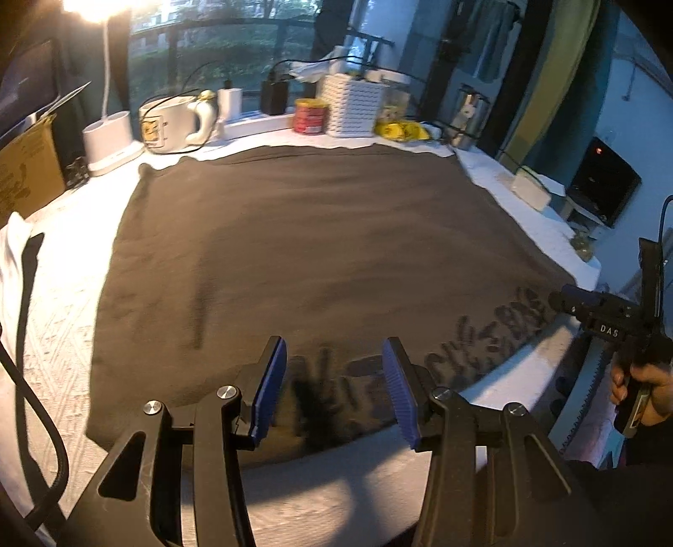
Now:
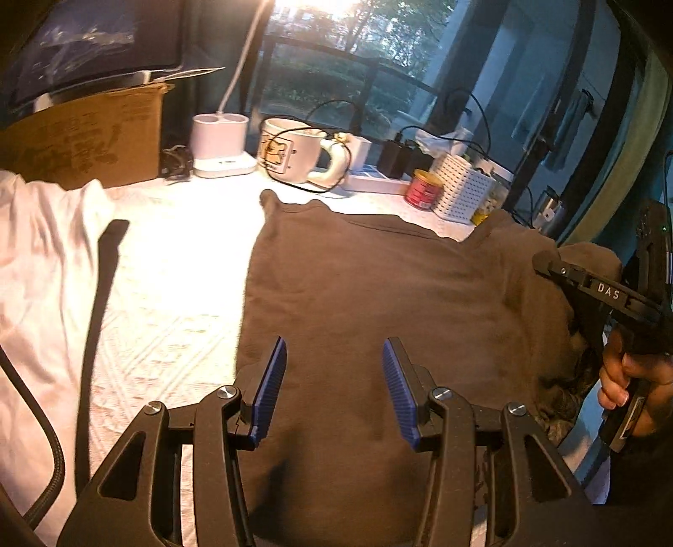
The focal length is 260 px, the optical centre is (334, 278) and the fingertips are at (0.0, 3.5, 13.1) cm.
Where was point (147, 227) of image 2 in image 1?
[57, 232]
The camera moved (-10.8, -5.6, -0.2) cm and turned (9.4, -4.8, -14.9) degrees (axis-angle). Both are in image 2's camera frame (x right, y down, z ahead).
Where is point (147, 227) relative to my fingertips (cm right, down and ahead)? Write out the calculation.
In image 1: (57, 232)
Lens distortion: too large to triangulate
Depth ~ 20.4 cm
Right of the camera ~ -18.5 cm
Down from the camera ~ -5.0 cm
From the fingertips = (right, down, depth) - fingertips = (-18.5, -5.0, 20.4) - (0.0, 3.5, 13.1) = (-18.5, -8.5, 7.3) cm
Between the fingers? no
